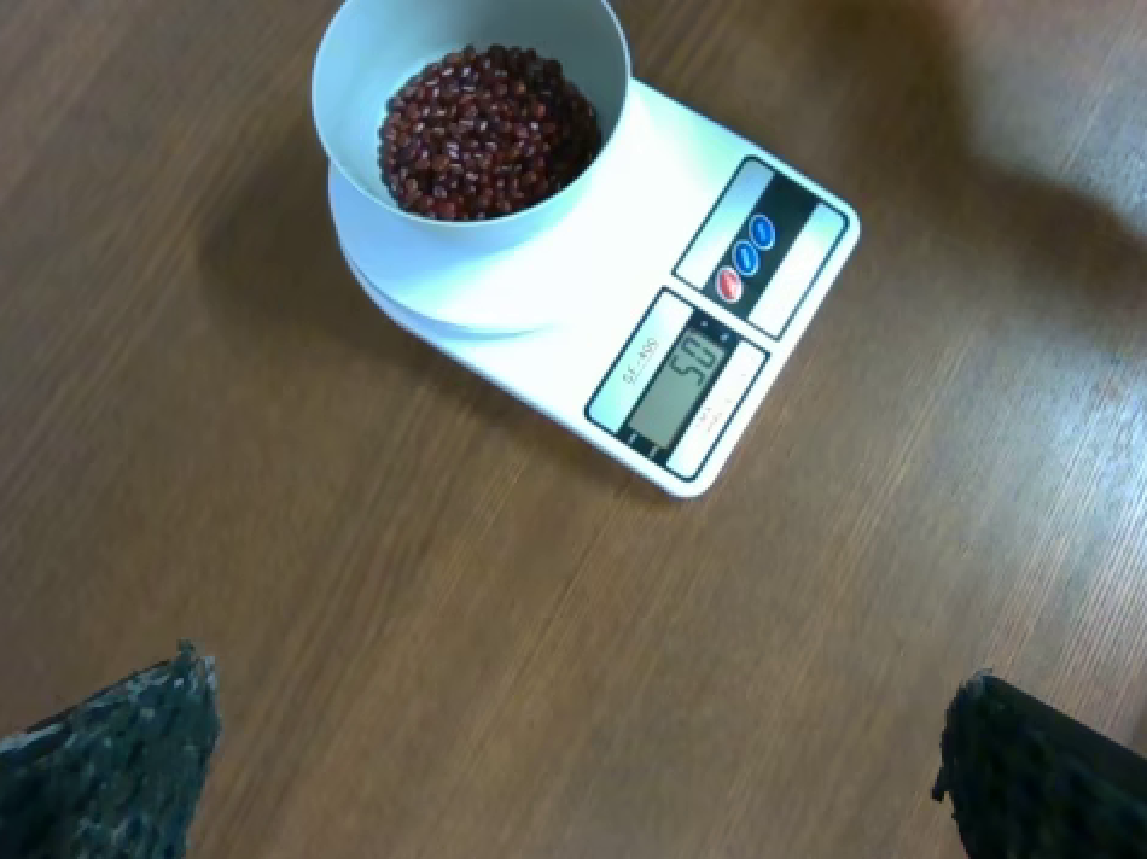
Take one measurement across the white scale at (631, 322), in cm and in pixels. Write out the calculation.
True span: about 15.1 cm
Edges: (490, 379), (664, 98)
Apparent span = sqrt((664 - 490)^2 + (379 - 98)^2) = 331 px
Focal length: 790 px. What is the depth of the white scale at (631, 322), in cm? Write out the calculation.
Depth = focal length * true span / apparent span = 790 * 15.1 / 331 = 36.0 cm
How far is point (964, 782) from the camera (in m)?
0.097
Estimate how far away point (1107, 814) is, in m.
0.070
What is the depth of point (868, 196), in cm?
37.0
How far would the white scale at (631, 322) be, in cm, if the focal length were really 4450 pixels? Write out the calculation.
Depth = focal length * true span / apparent span = 4450 * 15.1 / 331 = 203.0 cm
